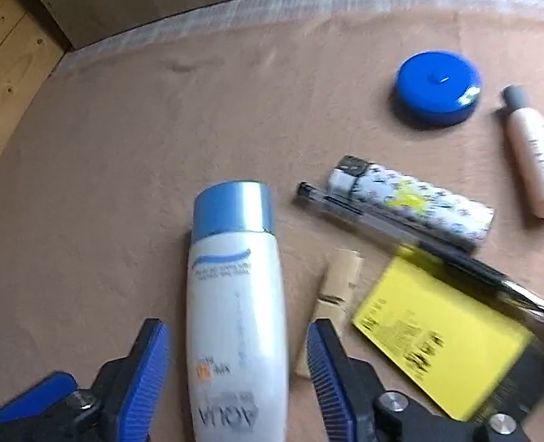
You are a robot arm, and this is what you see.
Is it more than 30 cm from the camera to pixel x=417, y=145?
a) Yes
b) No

b)

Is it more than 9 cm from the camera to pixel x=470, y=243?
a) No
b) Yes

b)

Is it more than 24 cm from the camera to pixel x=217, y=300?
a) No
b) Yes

a)

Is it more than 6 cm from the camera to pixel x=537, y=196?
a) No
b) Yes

b)

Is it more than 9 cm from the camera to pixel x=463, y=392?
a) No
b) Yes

b)

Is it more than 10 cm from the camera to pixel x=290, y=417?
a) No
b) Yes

b)

